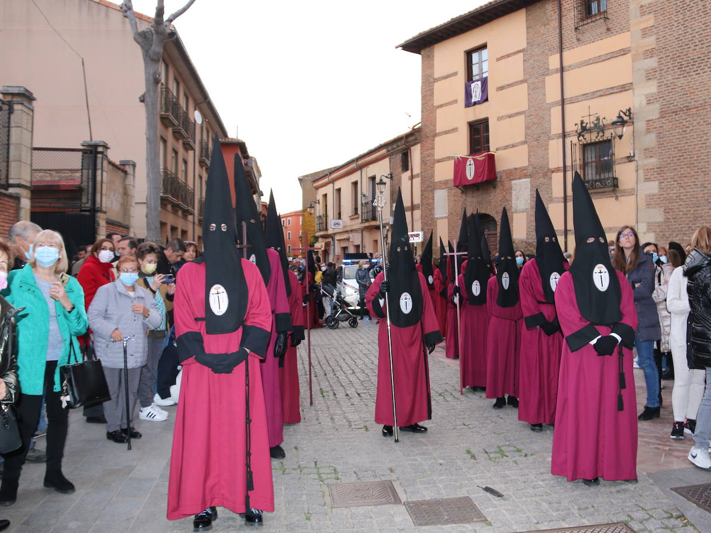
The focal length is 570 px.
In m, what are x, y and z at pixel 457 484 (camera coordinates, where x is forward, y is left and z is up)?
(4.56, -0.83, -1.77)

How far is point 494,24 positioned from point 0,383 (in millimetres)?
22688

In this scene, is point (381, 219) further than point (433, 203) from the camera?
No

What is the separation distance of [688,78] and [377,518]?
16.4 metres

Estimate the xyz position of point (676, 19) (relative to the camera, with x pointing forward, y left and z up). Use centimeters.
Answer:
(1584, -910, 701)

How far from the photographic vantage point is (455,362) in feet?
34.9

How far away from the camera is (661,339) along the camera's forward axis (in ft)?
22.7

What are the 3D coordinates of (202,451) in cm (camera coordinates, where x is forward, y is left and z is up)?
(380, 102, -124)

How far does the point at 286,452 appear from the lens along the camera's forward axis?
216 inches

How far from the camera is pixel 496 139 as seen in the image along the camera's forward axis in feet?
72.1

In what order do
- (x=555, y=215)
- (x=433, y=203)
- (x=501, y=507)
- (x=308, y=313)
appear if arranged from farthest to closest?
(x=433, y=203)
(x=555, y=215)
(x=308, y=313)
(x=501, y=507)

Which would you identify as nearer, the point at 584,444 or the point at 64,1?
the point at 584,444

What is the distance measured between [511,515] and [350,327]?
43.7 feet

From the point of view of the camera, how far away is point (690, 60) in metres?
15.5

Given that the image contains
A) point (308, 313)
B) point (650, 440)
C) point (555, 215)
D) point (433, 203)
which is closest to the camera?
point (650, 440)

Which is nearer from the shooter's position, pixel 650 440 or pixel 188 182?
pixel 650 440

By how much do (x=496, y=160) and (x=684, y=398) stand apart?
1747cm

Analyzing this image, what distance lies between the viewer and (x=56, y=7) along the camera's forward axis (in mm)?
20996

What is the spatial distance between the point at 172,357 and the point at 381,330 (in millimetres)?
2901

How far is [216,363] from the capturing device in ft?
12.3

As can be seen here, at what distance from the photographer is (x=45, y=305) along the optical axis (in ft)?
14.5

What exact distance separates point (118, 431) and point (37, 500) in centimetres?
153

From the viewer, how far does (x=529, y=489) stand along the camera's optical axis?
4.41 m
